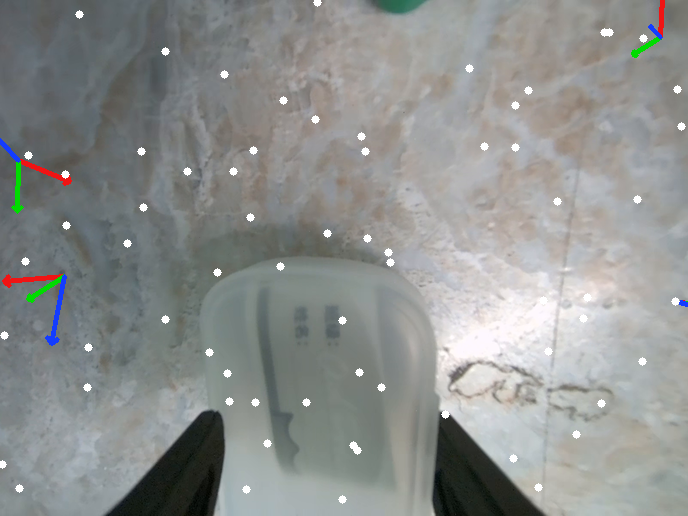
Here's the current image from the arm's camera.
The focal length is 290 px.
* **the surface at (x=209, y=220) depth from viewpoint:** 9.9 cm
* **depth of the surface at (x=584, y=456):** 11.2 cm
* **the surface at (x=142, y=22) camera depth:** 8.5 cm
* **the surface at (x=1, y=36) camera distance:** 8.7 cm
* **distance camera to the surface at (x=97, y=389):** 11.7 cm
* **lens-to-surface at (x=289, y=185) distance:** 9.5 cm
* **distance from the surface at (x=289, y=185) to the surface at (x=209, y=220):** 3.1 cm
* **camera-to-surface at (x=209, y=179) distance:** 9.6 cm
